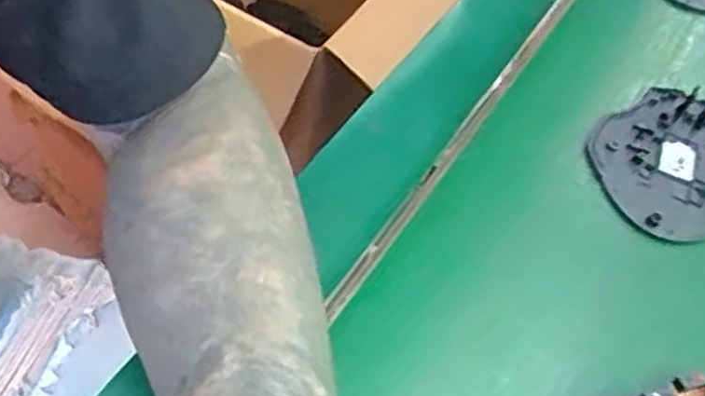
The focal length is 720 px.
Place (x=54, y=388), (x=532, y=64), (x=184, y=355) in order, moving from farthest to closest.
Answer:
(x=532, y=64) > (x=54, y=388) > (x=184, y=355)

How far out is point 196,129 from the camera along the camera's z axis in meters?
0.287

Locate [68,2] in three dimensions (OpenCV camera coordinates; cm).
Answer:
(-10.1, -7.0, 24.4)

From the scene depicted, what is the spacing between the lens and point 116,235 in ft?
0.933

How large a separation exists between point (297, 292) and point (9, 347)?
26.5 cm

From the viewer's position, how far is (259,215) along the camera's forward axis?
0.276 meters

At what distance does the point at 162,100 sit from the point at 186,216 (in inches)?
2.16

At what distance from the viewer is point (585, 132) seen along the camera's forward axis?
1.419 ft

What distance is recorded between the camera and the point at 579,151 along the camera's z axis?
16.79 inches

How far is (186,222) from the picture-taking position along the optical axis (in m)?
0.264

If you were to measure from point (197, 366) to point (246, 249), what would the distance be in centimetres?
4.5

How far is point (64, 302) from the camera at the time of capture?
466 mm

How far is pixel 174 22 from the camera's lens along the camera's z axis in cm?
27.8

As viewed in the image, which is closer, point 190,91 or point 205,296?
point 205,296

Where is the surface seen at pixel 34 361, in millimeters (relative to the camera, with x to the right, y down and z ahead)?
(-201, 104, 442)

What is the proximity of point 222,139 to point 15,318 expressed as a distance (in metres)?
0.250

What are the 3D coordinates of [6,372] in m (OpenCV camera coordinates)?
(-0.215, 0.109, 0.431)

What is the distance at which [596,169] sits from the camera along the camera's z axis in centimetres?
41.6

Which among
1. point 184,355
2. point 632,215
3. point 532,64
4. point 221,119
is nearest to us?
point 184,355

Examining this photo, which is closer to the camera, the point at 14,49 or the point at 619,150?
the point at 14,49

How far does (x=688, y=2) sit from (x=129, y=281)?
1.430 ft

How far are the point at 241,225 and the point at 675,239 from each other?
239 millimetres

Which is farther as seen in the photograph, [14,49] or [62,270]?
[62,270]
